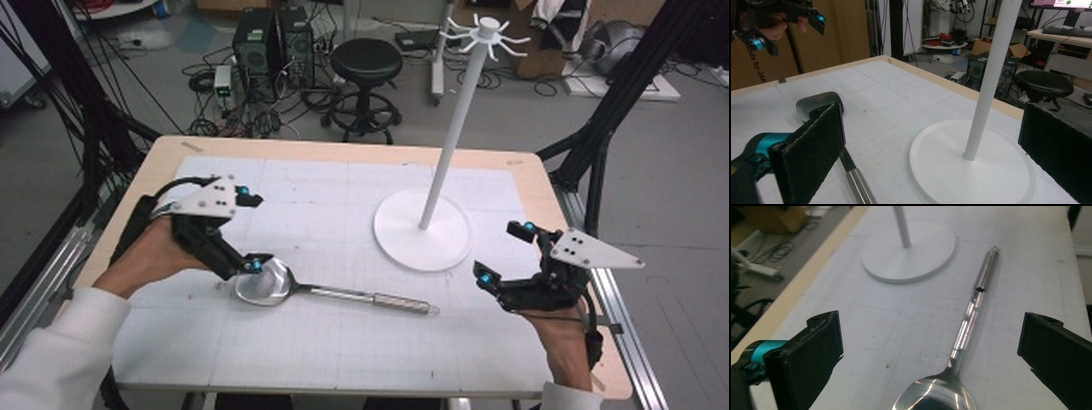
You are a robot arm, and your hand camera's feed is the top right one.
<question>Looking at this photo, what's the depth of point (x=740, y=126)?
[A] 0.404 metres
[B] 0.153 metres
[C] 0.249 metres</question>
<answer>[A] 0.404 metres</answer>
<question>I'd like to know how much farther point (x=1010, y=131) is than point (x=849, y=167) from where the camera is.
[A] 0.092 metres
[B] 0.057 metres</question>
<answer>[A] 0.092 metres</answer>
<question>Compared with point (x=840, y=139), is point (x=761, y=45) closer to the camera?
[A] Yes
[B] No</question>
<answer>[B] No</answer>
